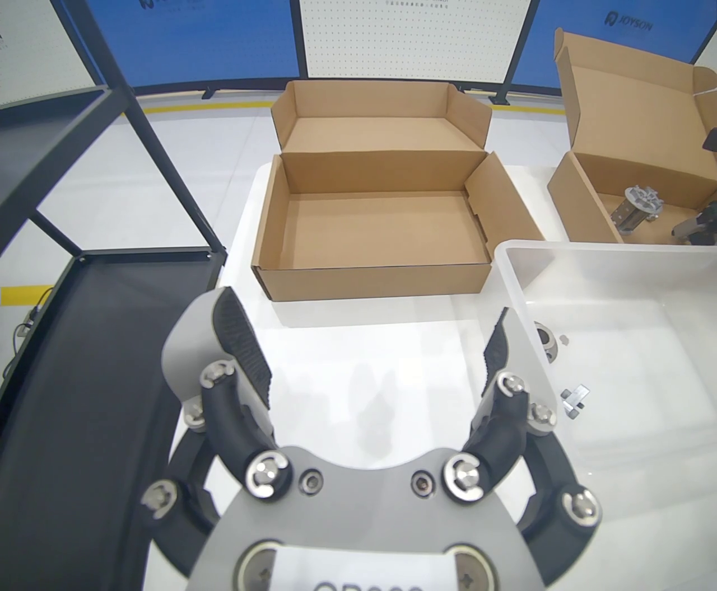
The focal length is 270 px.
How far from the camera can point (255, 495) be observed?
0.056m

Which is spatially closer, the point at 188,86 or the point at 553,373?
the point at 553,373

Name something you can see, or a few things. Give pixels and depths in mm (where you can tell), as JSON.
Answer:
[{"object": "clear plastic bin", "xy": [593, 249]}, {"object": "small metal clip", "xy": [574, 399], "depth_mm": 255}, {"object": "white table", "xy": [392, 336], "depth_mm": 305}, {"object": "black rack", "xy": [83, 346], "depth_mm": 444}]

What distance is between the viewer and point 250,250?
0.363m

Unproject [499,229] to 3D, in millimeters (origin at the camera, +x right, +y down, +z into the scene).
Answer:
(193, -91, 353)

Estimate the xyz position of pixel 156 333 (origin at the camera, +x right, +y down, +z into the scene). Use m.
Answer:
(-0.350, 0.064, 0.460)

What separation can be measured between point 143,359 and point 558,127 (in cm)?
233.4

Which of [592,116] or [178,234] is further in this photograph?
[178,234]

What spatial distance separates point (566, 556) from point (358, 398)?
22.4 cm

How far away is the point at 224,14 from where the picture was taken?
1.296 meters

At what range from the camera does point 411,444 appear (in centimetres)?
24.9

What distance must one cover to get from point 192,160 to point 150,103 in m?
0.857

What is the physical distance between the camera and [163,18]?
4.175ft

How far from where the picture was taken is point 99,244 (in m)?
1.060

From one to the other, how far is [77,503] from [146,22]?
214.6 centimetres

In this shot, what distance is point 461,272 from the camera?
291mm

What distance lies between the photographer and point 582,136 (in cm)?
39.9
